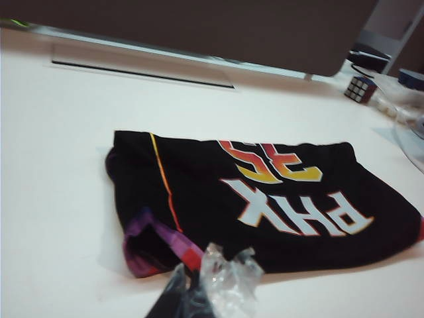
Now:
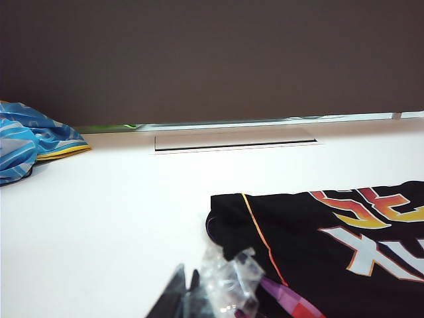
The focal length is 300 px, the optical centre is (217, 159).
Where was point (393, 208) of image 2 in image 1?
[286, 166]
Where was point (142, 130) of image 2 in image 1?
[38, 32]
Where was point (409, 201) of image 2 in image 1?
[300, 162]
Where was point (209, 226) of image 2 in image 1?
[109, 164]
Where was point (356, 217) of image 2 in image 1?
[254, 170]
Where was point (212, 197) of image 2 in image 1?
[116, 132]
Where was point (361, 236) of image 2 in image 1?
[255, 189]
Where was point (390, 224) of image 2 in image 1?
[282, 181]
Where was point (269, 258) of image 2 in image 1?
[168, 204]
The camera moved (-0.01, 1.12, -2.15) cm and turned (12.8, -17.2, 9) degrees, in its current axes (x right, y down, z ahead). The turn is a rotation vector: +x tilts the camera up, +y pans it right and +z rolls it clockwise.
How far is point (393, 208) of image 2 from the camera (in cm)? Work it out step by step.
In image 1: (286, 166)
Lens distortion: small
Corrected for the turn = (286, 166) rotated by (-12.8, 17.2, -9) degrees = (401, 219)
Parallax in y = 219 - 208 = 11 px
Pixels from centre = 219 - 159 = 60 px
Depth = (focal length * move down - pixels from centre * move ahead) / parallax = (300 * 1.12 - 60 * (-2.15)) / 11 = (336 - (-129)) / 11 = 465 / 11 = 42.3 cm
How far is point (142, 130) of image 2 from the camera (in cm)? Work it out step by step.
In image 1: (38, 32)
Lens distortion: small
Corrected for the turn = (38, 32) rotated by (-12.8, 17.2, -9) degrees = (141, 133)
Parallax in y = 133 - 130 = 3 px, too small to triangulate
Depth ≈ 78.3 cm
